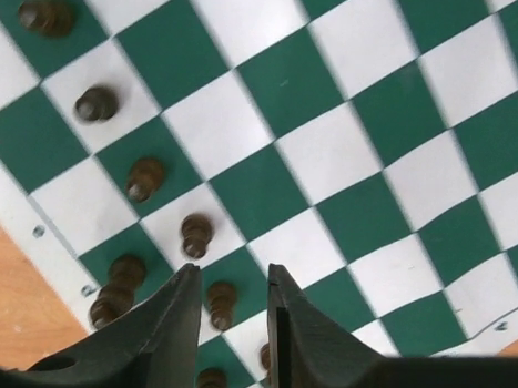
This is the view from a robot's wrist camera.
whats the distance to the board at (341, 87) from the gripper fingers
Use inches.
About 4.3 in
